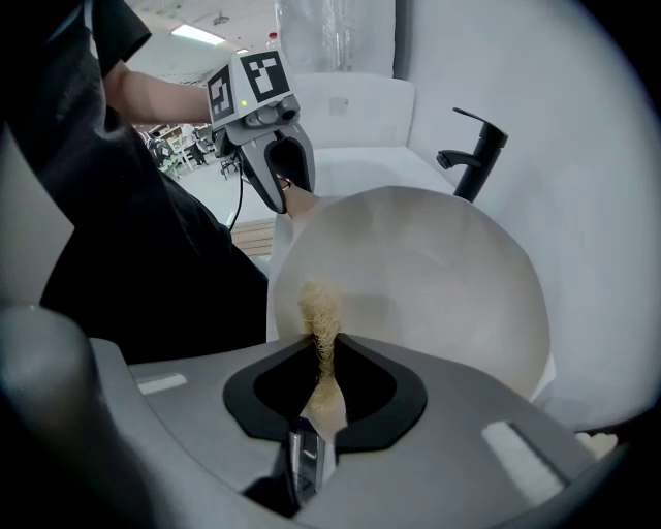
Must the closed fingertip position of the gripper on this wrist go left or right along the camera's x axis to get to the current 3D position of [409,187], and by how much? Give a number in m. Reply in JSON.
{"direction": "right", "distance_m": 0.125}

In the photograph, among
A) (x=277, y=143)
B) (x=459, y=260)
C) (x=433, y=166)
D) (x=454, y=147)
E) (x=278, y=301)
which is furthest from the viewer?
(x=433, y=166)

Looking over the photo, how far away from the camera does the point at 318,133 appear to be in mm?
431

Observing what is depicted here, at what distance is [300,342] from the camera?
0.09 metres

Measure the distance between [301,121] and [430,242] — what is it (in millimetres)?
511

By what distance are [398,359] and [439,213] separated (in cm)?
23.4

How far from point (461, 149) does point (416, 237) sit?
301 millimetres

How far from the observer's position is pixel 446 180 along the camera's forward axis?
13.12 inches

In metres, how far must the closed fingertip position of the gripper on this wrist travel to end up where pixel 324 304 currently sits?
0.02

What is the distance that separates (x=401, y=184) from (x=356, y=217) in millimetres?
218

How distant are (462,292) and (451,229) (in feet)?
0.32

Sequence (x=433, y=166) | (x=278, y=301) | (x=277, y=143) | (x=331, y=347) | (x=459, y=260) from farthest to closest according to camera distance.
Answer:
(x=433, y=166) > (x=459, y=260) > (x=277, y=143) > (x=278, y=301) > (x=331, y=347)

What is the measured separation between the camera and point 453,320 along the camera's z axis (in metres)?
0.18

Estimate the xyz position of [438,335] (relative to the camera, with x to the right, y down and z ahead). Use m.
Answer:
(0.144, 0.102, 0.174)

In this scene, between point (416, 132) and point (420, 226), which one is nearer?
point (420, 226)

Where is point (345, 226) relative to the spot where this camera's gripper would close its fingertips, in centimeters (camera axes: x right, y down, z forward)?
(2.8, -10.1, 11.9)

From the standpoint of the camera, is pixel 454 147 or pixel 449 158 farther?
pixel 454 147

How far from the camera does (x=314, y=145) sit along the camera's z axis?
0.46 m

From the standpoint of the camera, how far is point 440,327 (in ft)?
0.59

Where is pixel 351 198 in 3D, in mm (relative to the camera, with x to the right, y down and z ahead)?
(29, -88, 215)

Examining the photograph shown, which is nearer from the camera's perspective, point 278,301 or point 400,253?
point 278,301

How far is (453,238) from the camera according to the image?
209 millimetres

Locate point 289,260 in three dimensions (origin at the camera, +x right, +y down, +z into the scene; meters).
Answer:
(-0.045, 0.001, 0.164)

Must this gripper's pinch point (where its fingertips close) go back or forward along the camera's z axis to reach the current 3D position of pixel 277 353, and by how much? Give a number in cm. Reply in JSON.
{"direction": "back", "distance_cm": 3.3}

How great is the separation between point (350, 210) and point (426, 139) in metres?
0.44

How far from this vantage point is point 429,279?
0.21m

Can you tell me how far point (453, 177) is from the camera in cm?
31.8
